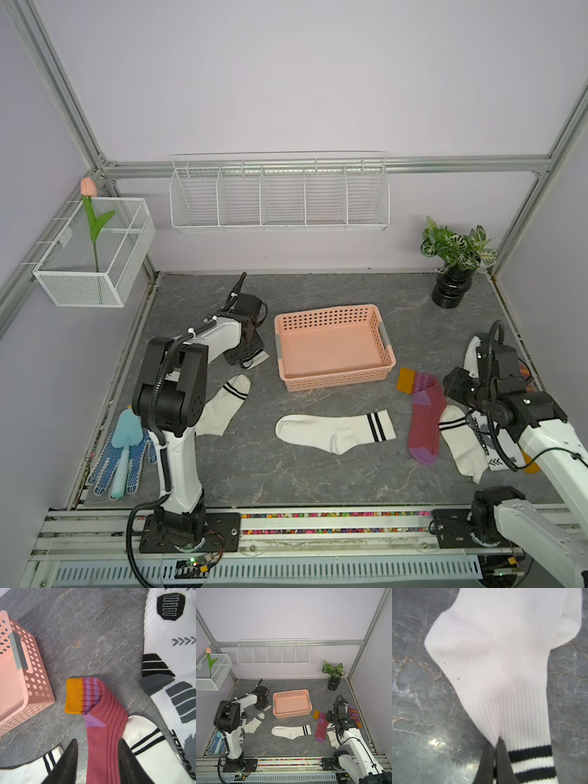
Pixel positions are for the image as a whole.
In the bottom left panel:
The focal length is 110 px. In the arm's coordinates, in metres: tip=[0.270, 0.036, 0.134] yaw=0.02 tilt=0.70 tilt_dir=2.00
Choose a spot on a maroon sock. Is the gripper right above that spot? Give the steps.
Maroon sock: pixel (105, 741)
Going straight down, the gripper lands at: (116, 724)
Error right in the image ≈ -0.024 m
Error up in the image ≈ -0.032 m
Image right, in the arm's axes = (cos(yaw), sin(yaw)) = (cos(0.02), sin(0.02)) = (1.000, 0.020)
Image up, in the arm's axes = (-sin(yaw), cos(yaw)) = (-0.020, 1.000)
Move = error right × image right + error up × image up = -0.024 × (1.000, 0.020) + (-0.032) × (-0.020, 1.000) = (-0.023, -0.032) m
Target = tip + move = (0.270, 0.036) + (-0.023, -0.032) = (0.247, 0.004) m
Distance to move = √((-0.023)² + (-0.032)²) = 0.039 m
Lined up (within 0.02 m)? 0.039 ≥ 0.02, so no
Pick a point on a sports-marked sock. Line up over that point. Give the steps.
Sports-marked sock: pixel (177, 673)
Going straight down, the gripper lands at: (116, 724)
Error right in the image ≈ 0.101 m
Error up in the image ≈ 0.081 m
Image right, in the arm's axes = (cos(yaw), sin(yaw)) = (cos(0.02), sin(0.02)) = (1.000, 0.020)
Image up, in the arm's axes = (-sin(yaw), cos(yaw)) = (-0.020, 1.000)
Move = error right × image right + error up × image up = 0.101 × (1.000, 0.020) + 0.081 × (-0.020, 1.000) = (0.099, 0.083) m
Target = tip + move = (0.270, 0.036) + (0.099, 0.083) = (0.369, 0.119) m
Distance to move = √(0.099² + 0.083²) = 0.129 m
Lined up before moving (within 0.02 m)? 0.129 ≥ 0.02, so no
